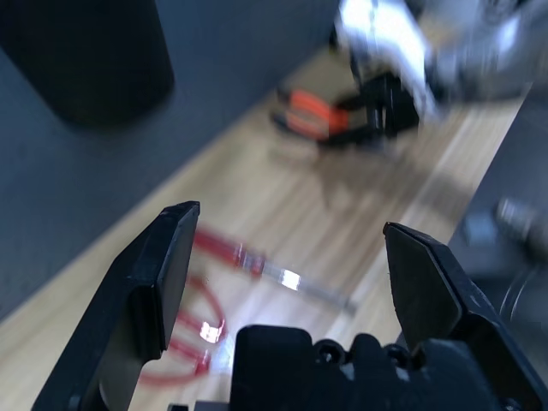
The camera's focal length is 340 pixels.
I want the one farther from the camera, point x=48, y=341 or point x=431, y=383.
point x=48, y=341
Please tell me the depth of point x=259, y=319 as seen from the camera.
32.0 cm
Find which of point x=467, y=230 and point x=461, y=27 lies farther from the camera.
point x=467, y=230
